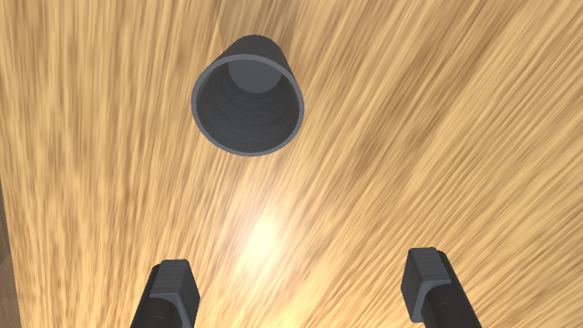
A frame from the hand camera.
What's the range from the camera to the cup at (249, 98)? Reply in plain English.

The camera is 26.9 centimetres from the cup at (249, 98).

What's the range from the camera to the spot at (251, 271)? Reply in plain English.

The camera is 41.7 centimetres from the spot at (251, 271).

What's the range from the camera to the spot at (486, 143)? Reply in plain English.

The camera is 31.5 centimetres from the spot at (486, 143).

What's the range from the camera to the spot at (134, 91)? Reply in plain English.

The camera is 27.8 centimetres from the spot at (134, 91).

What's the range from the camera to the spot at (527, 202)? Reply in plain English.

The camera is 36.0 centimetres from the spot at (527, 202).

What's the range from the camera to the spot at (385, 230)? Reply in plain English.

The camera is 38.0 centimetres from the spot at (385, 230).

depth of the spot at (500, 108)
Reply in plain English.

Somewhere near 29.5 centimetres.

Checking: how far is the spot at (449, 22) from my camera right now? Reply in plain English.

Close to 25.2 centimetres.

